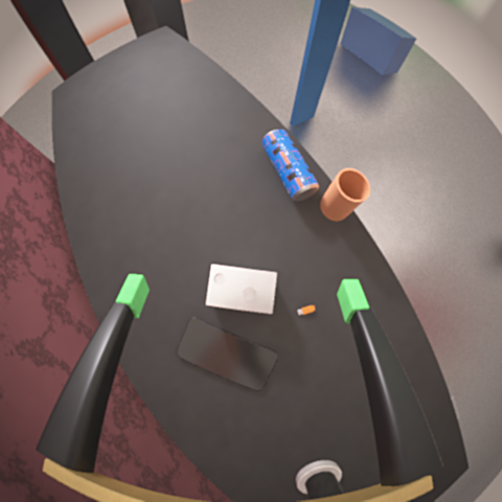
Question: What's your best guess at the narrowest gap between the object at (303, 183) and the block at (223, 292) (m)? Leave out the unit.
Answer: 0.135

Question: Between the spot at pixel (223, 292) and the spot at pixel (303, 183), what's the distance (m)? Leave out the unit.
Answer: 0.212

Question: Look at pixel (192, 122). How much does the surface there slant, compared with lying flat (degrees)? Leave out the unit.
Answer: 0

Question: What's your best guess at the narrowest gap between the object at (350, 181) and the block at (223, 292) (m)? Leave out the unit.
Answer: 0.146

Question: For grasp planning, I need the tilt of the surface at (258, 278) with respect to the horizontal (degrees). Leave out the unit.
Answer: 0

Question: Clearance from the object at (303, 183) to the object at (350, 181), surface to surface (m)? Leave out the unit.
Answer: 0.015

